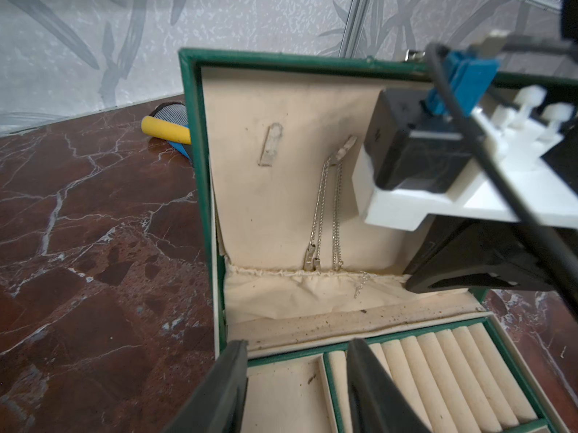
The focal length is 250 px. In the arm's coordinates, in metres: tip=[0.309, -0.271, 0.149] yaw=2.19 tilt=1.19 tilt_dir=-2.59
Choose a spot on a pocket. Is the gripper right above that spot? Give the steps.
Pocket: pixel (288, 291)
Going straight down, the gripper lands at: (272, 390)
Gap right in the image ≈ 0.005 m
Gap up in the image ≈ 0.054 m
Image right, in the arm's axes = (cos(yaw), sin(yaw)) = (cos(2.19), sin(2.19)) = (-0.580, 0.814)
Image up, in the arm's axes = (-sin(yaw), cos(yaw)) = (-0.814, -0.580)
Move = gap right × image right + gap up × image up = 0.005 × (-0.580, 0.814) + 0.054 × (-0.814, -0.580) = (-0.047, -0.027) m
Target = tip + move = (0.309, -0.271) + (-0.047, -0.027) = (0.262, -0.298) m
Length of the move = √((-0.047)² + (-0.027)²) = 0.054 m
Lined up (within 0.02 m)? 0.054 ≥ 0.02, so no
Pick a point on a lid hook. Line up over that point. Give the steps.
Lid hook: pixel (346, 145)
Going straight down, the gripper lands at: (272, 390)
Gap right in the image ≈ 0.023 m
Gap up in the image ≈ 0.089 m
Image right, in the arm's axes = (cos(yaw), sin(yaw)) = (cos(2.19), sin(2.19)) = (-0.580, 0.814)
Image up, in the arm's axes = (-sin(yaw), cos(yaw)) = (-0.814, -0.580)
Move = gap right × image right + gap up × image up = 0.023 × (-0.580, 0.814) + 0.089 × (-0.814, -0.580) = (-0.086, -0.033) m
Target = tip + move = (0.309, -0.271) + (-0.086, -0.033) = (0.223, -0.304) m
Length of the move = √((-0.086)² + (-0.033)²) = 0.092 m
Lined up before the move (within 0.02 m)? 0.092 ≥ 0.02, so no
